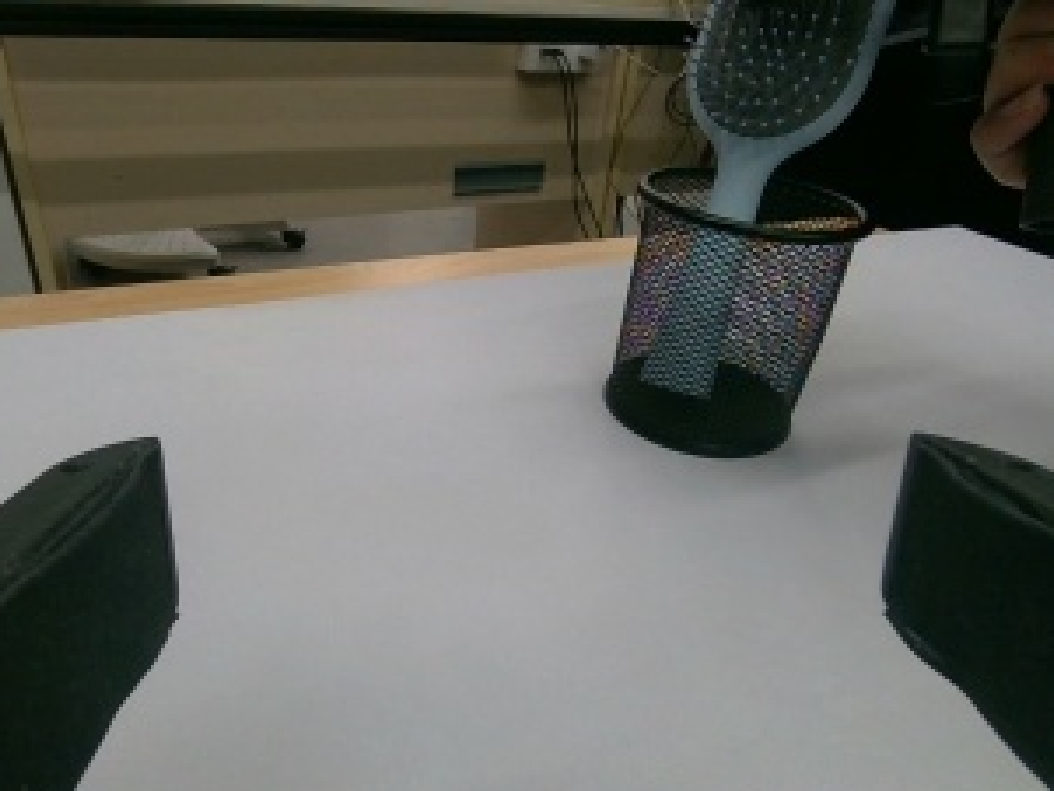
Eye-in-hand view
the cup at pixel (737,281) span across = 77 mm.
